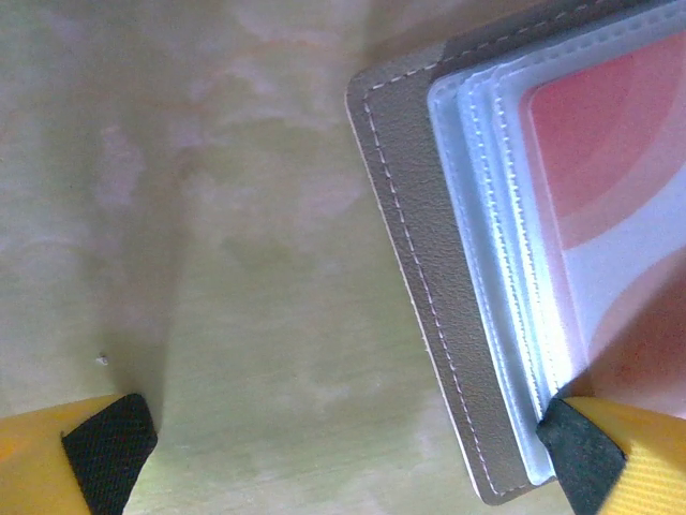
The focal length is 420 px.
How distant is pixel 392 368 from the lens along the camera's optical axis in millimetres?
93

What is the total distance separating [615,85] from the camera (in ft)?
0.235

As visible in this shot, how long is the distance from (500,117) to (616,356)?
57mm

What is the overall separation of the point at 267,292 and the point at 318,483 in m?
0.051

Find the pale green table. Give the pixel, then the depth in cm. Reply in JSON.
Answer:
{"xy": [214, 268], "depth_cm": 8.3}

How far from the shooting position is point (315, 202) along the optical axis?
8.0cm

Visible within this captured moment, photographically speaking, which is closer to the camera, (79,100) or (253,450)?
(79,100)

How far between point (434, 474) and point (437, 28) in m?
0.099

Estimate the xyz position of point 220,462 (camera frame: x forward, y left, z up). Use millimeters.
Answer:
(97, 29, -48)

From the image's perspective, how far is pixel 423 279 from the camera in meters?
0.087

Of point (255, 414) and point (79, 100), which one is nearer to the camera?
point (79, 100)

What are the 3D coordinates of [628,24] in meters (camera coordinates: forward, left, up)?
(0.071, -0.048, 0.039)

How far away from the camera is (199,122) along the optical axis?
74 mm

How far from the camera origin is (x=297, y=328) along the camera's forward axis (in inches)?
3.48

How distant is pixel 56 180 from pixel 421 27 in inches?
2.78

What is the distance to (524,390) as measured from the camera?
0.096 metres

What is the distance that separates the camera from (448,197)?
81 millimetres
